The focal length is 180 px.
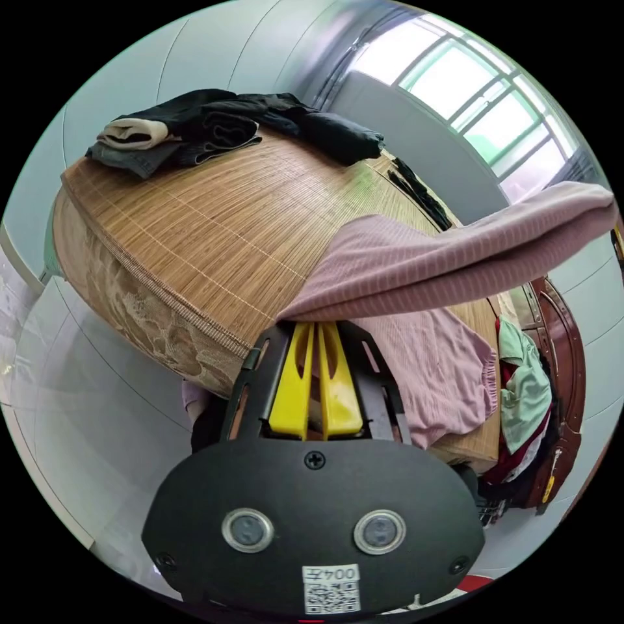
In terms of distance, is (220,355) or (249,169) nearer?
(220,355)

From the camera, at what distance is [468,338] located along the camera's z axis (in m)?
0.384

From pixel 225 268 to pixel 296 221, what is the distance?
0.152m

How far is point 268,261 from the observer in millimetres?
232

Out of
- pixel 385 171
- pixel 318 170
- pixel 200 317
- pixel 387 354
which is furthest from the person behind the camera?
pixel 385 171

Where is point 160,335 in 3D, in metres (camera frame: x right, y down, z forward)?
(-0.186, 0.021, 0.176)

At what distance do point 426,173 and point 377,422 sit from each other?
272.0 cm

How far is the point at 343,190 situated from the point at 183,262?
16.54 inches

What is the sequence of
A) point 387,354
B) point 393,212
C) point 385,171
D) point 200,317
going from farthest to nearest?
point 385,171 → point 393,212 → point 387,354 → point 200,317

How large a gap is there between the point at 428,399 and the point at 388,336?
125mm

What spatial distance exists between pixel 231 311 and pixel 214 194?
213 millimetres

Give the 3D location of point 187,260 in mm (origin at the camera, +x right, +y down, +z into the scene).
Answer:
(-150, -68, 181)

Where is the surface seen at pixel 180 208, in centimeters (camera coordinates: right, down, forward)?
(-19.7, -16.0, 19.8)

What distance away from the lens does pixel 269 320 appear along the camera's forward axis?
0.202 metres

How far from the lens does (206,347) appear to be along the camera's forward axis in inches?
7.02

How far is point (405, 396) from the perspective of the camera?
0.222 m

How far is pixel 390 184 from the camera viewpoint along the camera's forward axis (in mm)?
621

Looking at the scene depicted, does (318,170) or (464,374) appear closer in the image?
(464,374)

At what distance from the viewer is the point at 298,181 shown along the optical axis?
13.42 inches

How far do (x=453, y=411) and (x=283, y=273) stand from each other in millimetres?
362

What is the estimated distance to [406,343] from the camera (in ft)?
0.845

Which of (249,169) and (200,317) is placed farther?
(249,169)

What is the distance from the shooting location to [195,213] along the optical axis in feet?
0.681
